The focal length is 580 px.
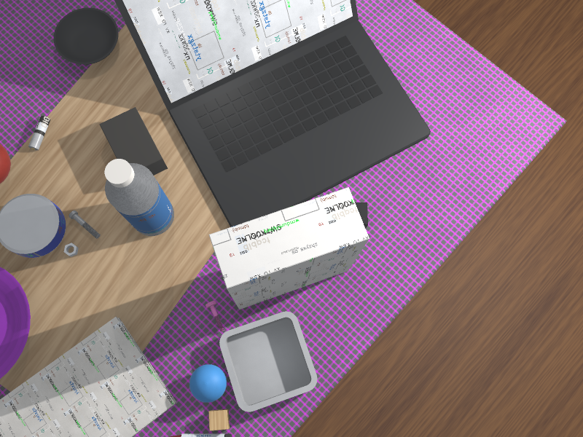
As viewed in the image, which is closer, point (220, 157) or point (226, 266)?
point (226, 266)

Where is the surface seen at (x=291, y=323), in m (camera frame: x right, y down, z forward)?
(0.000, 0.142, 0.791)

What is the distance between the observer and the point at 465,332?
4.755 feet

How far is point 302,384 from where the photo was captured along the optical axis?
2.534ft

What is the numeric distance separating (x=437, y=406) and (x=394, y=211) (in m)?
0.76

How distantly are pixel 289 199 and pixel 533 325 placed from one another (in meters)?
0.92

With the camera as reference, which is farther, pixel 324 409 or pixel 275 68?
pixel 324 409

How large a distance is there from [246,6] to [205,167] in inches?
9.12

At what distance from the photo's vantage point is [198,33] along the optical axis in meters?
0.81

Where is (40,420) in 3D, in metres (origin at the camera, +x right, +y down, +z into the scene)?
(-0.320, 0.258, 0.742)

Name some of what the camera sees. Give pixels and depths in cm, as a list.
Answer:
- laptop (272,95): 87.0 cm
- bolt (84,223): 81.6 cm
- bowl (86,36): 89.9 cm
- bottle (138,197): 68.7 cm

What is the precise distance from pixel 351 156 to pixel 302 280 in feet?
0.69

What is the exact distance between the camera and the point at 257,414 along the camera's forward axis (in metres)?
0.76

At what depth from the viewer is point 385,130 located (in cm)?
85.9

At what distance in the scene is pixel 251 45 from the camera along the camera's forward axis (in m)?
0.85

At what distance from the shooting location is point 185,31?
79.8 cm

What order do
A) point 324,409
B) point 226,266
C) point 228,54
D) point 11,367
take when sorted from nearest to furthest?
point 226,266 → point 11,367 → point 228,54 → point 324,409

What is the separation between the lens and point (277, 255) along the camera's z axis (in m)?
0.62
